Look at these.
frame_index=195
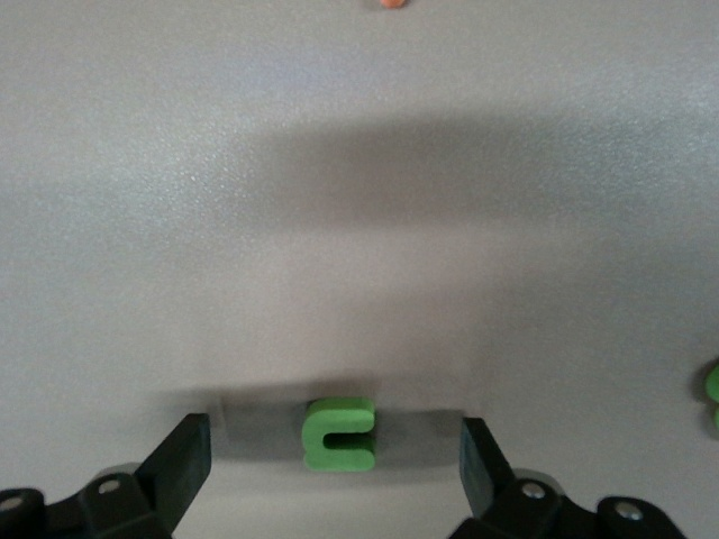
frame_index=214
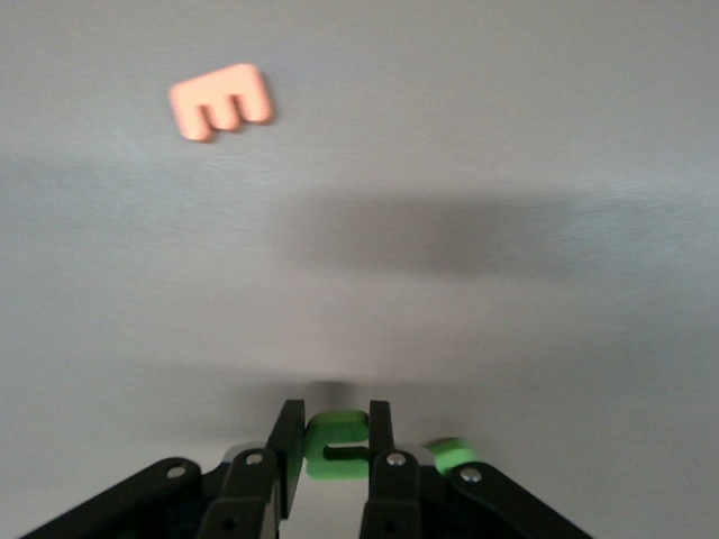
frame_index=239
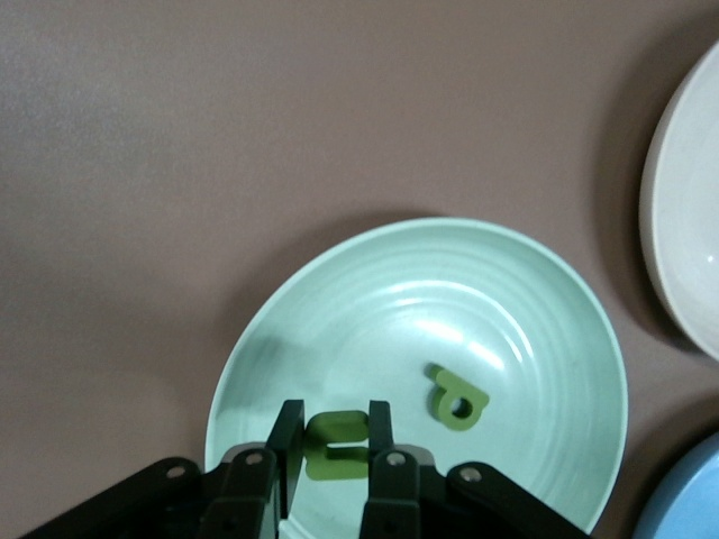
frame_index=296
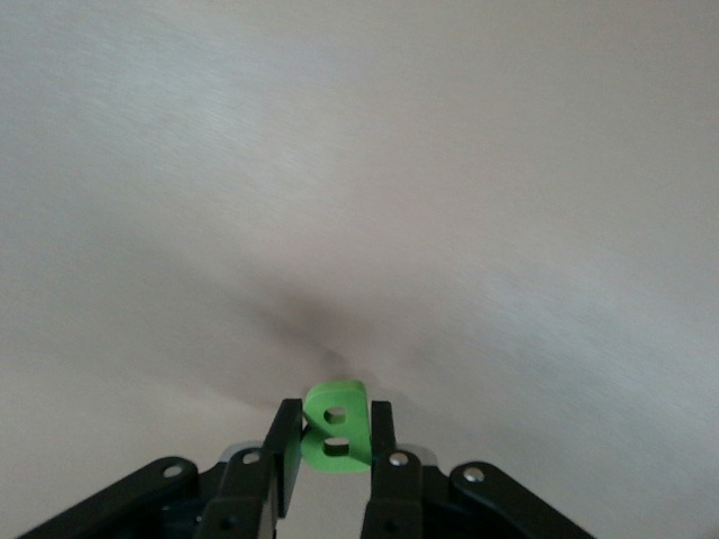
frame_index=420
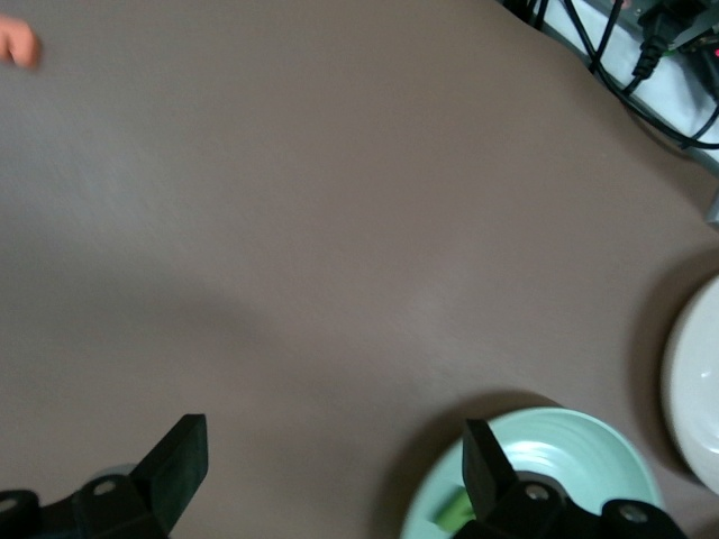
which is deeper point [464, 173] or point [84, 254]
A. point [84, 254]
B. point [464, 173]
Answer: B
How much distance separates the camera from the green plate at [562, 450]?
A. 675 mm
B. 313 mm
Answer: B
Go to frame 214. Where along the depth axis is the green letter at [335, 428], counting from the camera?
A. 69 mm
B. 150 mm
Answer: B
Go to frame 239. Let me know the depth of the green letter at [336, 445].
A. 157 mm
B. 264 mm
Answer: A
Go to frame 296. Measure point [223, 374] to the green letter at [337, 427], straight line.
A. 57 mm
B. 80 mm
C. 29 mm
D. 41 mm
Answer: A
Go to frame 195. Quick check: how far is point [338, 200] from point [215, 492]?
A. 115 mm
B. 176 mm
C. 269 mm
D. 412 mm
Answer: A
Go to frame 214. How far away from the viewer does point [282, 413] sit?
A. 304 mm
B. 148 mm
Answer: B
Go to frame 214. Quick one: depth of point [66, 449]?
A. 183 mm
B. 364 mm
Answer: A
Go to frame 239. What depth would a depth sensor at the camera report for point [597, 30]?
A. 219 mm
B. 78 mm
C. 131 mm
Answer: A
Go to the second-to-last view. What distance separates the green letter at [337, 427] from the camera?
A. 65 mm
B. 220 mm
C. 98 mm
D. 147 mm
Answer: D
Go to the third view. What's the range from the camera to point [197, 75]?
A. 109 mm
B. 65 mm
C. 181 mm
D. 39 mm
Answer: C
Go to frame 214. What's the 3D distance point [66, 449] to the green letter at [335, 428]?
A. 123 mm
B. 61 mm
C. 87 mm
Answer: A
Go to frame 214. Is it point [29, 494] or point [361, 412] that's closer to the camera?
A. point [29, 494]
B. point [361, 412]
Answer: B
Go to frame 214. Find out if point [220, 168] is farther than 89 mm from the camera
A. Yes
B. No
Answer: A
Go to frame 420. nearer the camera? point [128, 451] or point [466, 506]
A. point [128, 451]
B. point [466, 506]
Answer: A
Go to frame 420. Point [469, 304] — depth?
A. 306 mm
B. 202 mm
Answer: A
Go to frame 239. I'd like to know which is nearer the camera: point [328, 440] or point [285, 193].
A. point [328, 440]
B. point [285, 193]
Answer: A
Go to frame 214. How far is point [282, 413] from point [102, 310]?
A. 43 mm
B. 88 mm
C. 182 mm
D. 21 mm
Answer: B
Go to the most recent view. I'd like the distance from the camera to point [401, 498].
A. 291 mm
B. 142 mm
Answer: A
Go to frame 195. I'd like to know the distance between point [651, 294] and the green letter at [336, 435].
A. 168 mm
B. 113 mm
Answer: B
